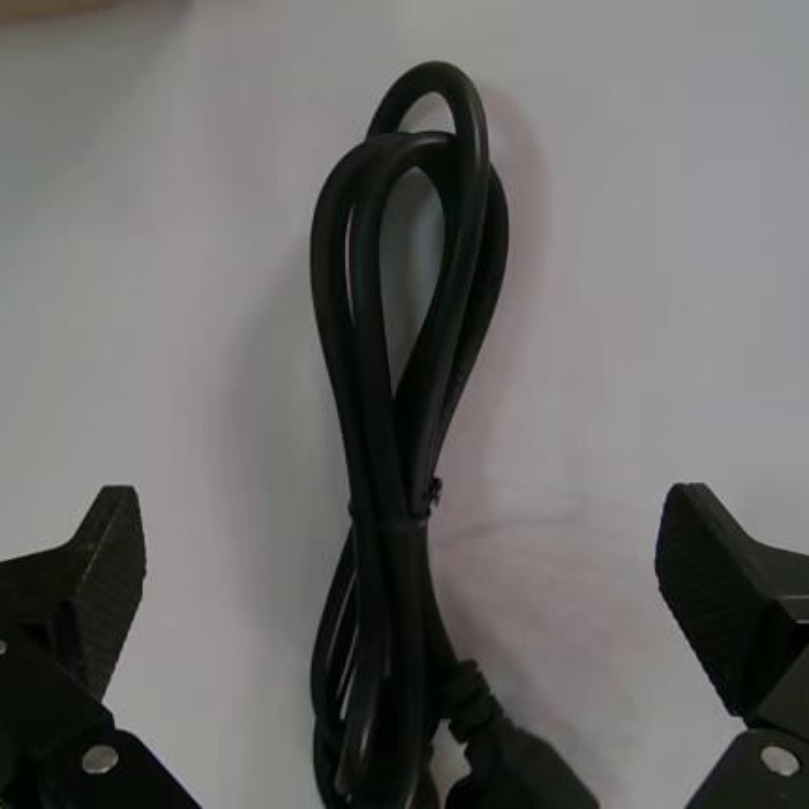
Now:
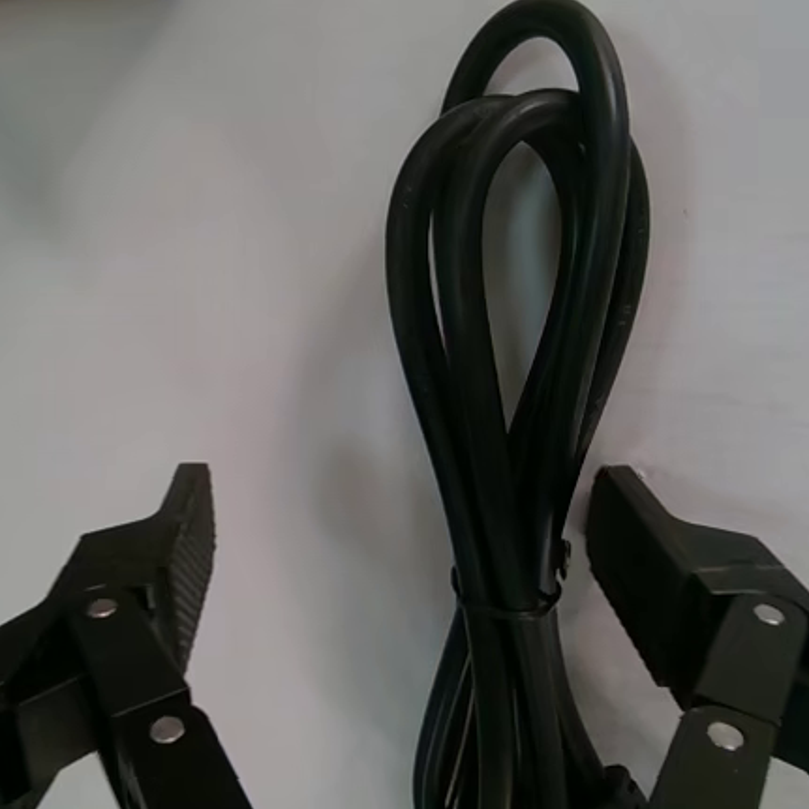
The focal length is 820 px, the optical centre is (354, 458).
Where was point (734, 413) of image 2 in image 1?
[571, 386]
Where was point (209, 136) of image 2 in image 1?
[184, 145]
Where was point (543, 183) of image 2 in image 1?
[436, 197]
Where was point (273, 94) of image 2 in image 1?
[237, 116]
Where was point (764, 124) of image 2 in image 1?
[596, 168]
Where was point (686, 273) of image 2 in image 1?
[539, 276]
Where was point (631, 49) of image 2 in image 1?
[504, 105]
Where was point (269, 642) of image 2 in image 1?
[205, 567]
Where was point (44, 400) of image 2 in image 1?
[31, 354]
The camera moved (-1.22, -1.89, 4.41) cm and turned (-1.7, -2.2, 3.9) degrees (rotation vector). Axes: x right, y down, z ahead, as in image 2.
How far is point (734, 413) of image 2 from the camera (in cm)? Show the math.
Same point in image 1: (571, 386)
Lens distortion: small
With the camera's turn undone = (571, 386) rotated by (1.7, 2.2, -3.9) degrees = (599, 345)
Shift in x = 599 - 734 = -135 px
Pixels from centre = 599 - 354 = 245 px
Depth = (focal length * move right - pixels from centre * move ahead) / shift = (820 * (-1.22) - 245 * 4.41) / (-135) = (-1000.4 - 1080.45) / (-135) = -2080.85 / (-135) = 15.4 cm
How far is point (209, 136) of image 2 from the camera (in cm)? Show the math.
Same point in image 1: (184, 145)
Lens distortion: small
With the camera's turn undone = (184, 145) rotated by (1.7, 2.2, -3.9) degrees = (193, 131)
Shift in x = 193 - 209 = -16 px
Pixels from centre = 193 - 354 = -161 px
Depth = (focal length * move right - pixels from centre * move ahead) / shift = (820 * (-1.22) - (-161) * 4.41) / (-16) = (-1000.4 - (-710.01)) / (-16) = -290.39 / (-16) = 18.1 cm
